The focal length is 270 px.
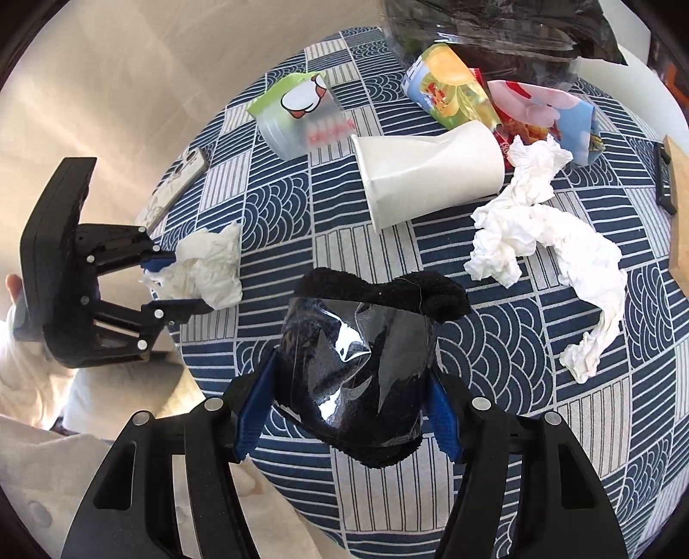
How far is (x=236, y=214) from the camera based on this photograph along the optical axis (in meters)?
0.243

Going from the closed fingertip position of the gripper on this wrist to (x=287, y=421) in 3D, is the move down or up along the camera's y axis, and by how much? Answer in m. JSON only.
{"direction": "down", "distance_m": 0.057}

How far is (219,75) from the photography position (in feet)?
1.376

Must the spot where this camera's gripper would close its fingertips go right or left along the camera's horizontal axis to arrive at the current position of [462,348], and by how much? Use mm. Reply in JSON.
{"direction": "right", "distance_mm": 70}

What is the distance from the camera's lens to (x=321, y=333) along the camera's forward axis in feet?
0.294

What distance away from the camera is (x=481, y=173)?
0.131 meters

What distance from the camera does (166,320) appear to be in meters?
0.158

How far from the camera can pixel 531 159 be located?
12.5cm

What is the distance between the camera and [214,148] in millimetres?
314

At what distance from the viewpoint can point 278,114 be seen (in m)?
0.184

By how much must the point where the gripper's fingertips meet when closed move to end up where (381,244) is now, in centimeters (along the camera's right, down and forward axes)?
(2.6, -6.5, 5.3)

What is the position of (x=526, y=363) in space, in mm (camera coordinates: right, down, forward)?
(111, 47, 128)

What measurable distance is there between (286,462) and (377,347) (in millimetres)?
137

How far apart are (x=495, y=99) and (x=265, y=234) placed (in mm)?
223

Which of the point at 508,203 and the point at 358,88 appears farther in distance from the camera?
the point at 358,88

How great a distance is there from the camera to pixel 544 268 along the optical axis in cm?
13.9

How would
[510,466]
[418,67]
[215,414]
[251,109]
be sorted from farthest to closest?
1. [251,109]
2. [418,67]
3. [510,466]
4. [215,414]

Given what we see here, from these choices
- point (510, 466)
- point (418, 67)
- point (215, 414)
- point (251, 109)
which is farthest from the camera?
point (251, 109)

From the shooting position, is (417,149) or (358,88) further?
(358,88)

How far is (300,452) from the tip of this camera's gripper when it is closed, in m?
0.086

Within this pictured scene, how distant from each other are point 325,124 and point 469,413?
0.218 metres

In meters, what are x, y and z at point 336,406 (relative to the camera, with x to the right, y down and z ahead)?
(-0.002, 0.039, 0.080)

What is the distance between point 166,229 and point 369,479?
13.90 inches

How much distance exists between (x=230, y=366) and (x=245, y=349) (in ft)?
0.066

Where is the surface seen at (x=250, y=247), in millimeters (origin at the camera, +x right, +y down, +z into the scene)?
(-81, -34, 222)

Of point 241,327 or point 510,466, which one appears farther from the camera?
point 241,327

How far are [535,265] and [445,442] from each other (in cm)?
13.5
